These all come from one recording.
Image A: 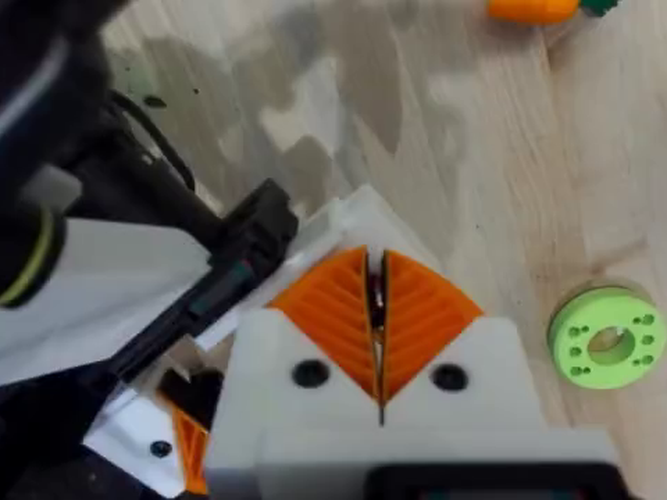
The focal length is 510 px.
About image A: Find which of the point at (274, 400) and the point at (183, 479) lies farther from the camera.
The point at (183, 479).
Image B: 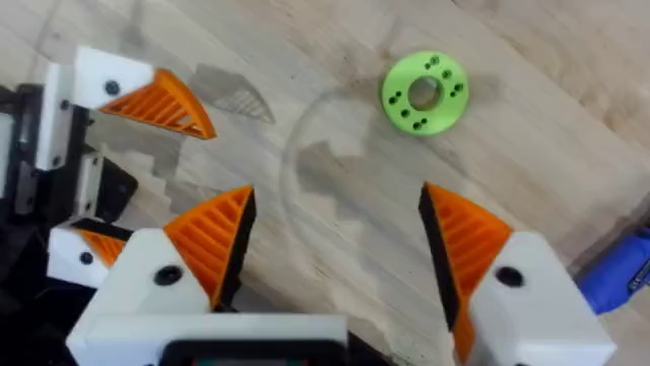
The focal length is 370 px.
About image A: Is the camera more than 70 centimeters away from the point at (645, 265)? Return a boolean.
False
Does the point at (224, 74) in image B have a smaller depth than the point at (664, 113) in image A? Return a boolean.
False
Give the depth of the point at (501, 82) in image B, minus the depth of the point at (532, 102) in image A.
6.0 centimeters.
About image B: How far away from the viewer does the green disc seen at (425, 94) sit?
40.9 centimeters.
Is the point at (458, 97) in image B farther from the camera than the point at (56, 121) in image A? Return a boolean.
True
